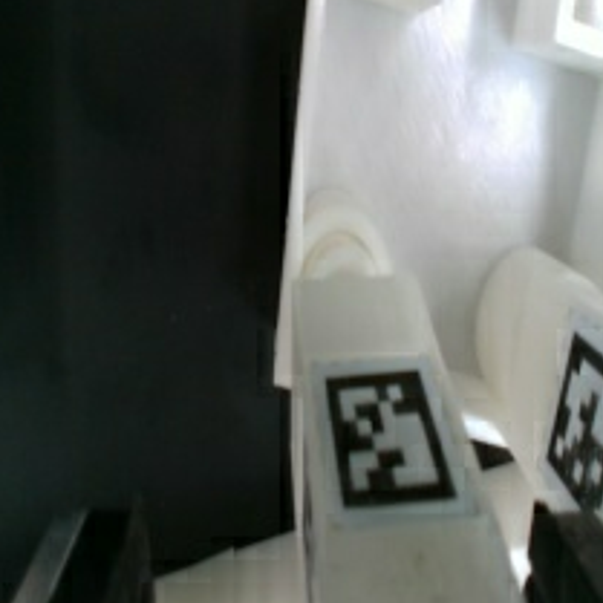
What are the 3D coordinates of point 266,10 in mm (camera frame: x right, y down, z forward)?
(-11, -52, 145)

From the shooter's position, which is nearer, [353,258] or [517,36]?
[353,258]

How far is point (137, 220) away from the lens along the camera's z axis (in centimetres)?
15.3

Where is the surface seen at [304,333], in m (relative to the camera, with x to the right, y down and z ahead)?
(0.001, 0.004, 0.096)

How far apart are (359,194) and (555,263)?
0.061 m

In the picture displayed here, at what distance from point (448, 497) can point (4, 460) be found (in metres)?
0.157

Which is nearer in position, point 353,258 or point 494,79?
point 353,258

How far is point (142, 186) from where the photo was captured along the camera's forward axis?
15.2cm

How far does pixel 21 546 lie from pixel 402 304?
0.491ft

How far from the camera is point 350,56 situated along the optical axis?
14.8cm

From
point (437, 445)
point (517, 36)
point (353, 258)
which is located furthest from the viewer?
point (517, 36)

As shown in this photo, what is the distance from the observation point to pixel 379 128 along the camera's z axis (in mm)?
151

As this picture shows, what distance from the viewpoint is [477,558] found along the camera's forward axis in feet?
0.225

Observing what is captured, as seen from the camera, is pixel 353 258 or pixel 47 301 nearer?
pixel 353 258

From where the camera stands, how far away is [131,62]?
0.146 meters

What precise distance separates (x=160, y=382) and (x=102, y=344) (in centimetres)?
2.1

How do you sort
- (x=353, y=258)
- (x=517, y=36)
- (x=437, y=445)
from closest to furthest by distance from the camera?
(x=437, y=445) < (x=353, y=258) < (x=517, y=36)

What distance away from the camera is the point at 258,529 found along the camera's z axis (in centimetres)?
16.9

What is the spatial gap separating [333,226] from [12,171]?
0.348 feet

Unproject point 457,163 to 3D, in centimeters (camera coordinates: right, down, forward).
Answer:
(5.2, -2.6, 15.3)

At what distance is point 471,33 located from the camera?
148 millimetres

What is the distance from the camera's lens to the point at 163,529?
168 mm

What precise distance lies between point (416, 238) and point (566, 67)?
57 mm
